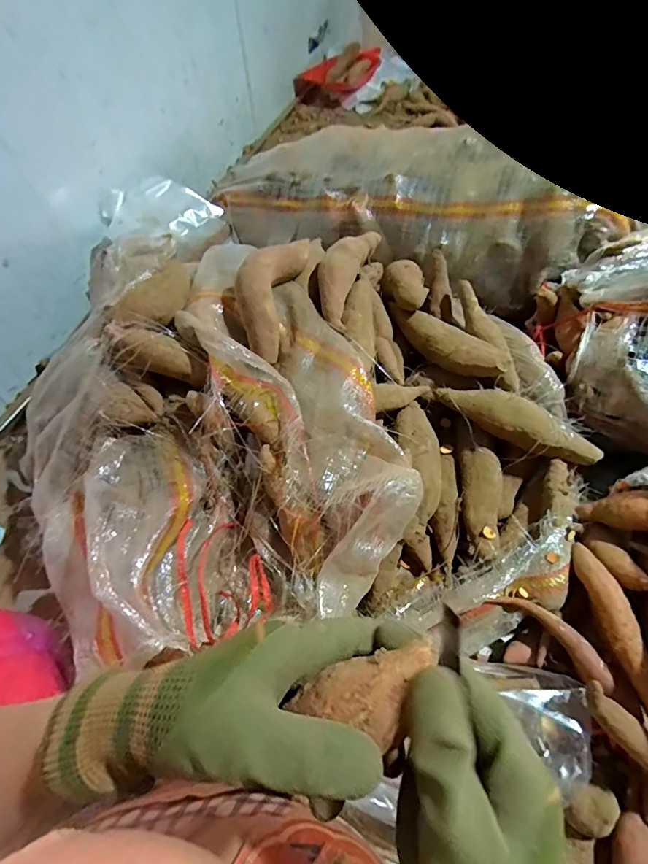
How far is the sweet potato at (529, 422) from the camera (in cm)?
52.7
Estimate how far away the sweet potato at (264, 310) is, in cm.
53.0
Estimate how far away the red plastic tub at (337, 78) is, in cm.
130.8
